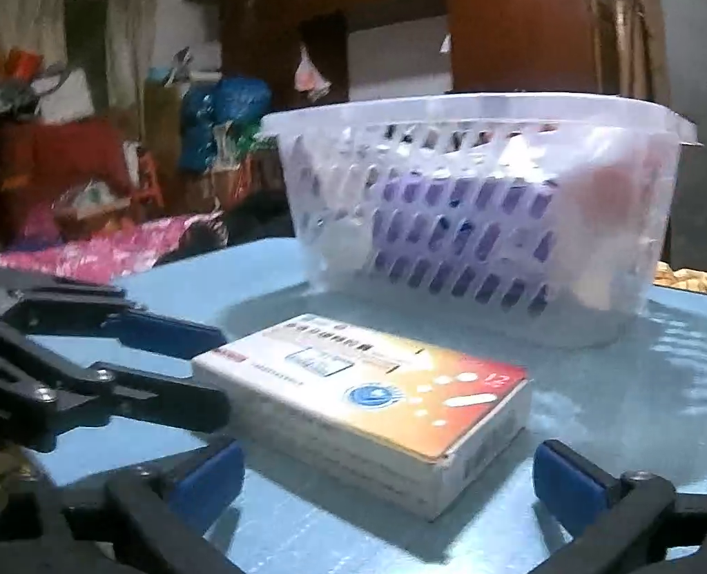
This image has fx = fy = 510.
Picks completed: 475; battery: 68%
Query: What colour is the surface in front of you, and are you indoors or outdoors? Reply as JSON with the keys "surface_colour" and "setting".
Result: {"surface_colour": "light blue", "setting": "indoors"}
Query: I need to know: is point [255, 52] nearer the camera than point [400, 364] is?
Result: No
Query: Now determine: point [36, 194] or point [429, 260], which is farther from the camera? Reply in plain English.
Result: Measured from the camera, the farther of point [36, 194] and point [429, 260] is point [36, 194].
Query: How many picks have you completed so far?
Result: 475 picks
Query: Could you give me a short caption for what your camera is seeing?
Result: Small printed box near gripper fingers
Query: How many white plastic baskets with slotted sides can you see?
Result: One
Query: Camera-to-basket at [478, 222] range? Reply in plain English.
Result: Looking through the camera, the basket at [478, 222] is about 27cm away.
